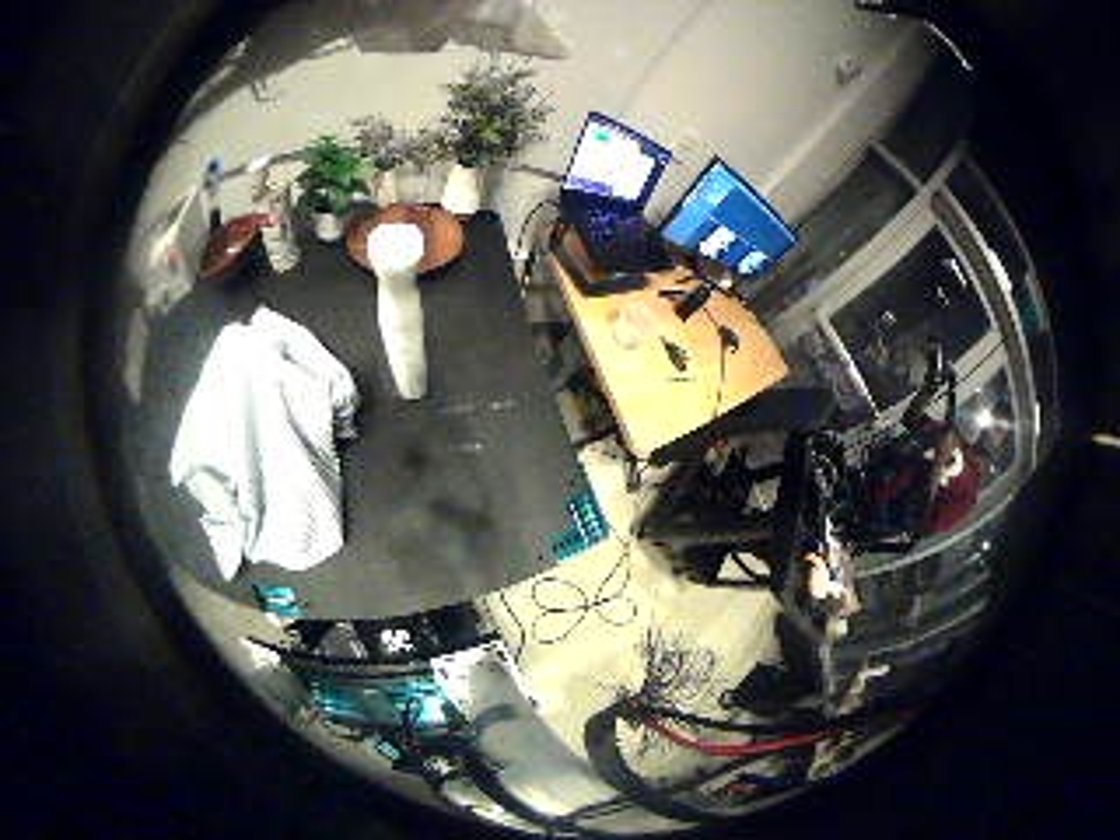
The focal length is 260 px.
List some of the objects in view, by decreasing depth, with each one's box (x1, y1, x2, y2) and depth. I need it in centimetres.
1. black office chair: [637, 388, 836, 592], 112.6 cm
2. computer monitor: [662, 158, 794, 276], 94.0 cm
3. laptop: [560, 112, 672, 273], 64.7 cm
4. wooden desk: [550, 256, 788, 458], 61.8 cm
5. computer monitor: [564, 112, 672, 210], 61.1 cm
6. white cylindrical object: [441, 164, 483, 217], 53.5 cm
7. brown round plate: [346, 203, 462, 273], 51.4 cm
8. green potted plant: [402, 126, 448, 203], 43.7 cm
9. teal plastic crate: [550, 486, 609, 560], 39.1 cm
10. white cylindrical object: [368, 224, 427, 399], 18.5 cm

